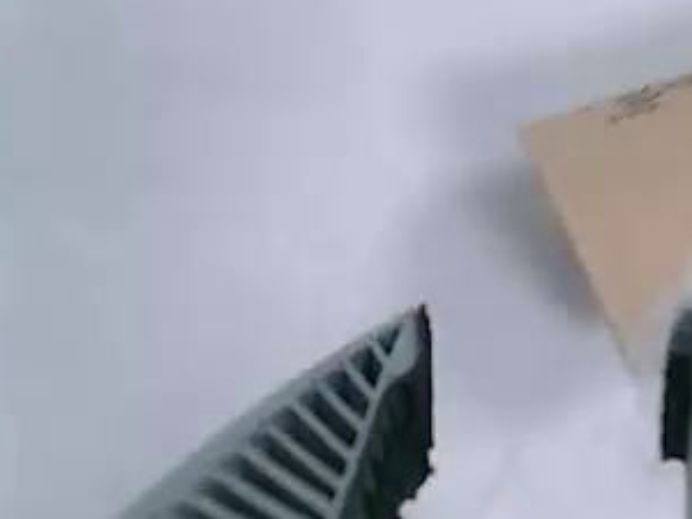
How far from the camera would you say the spot at (187, 3) is?
[a] 8.3 cm
[b] 16.5 cm
[c] 32.7 cm
[c] 32.7 cm
I need to know which of the spot at (121, 190) and the spot at (642, 40) is farther from the camera.
[a] the spot at (121, 190)
[b] the spot at (642, 40)
[a] the spot at (121, 190)
depth from camera for the spot at (347, 271)
[a] 16.6 cm
[b] 9.1 cm
[c] 55.8 cm
[d] 30.5 cm
[d] 30.5 cm
camera to the spot at (506, 305) distance pls
[a] 124.2 cm
[b] 59.9 cm
[c] 28.9 cm
[d] 257.8 cm
[c] 28.9 cm
Give me the depth of the spot at (86, 211).
[a] 33.3 cm
[b] 55.8 cm
[a] 33.3 cm
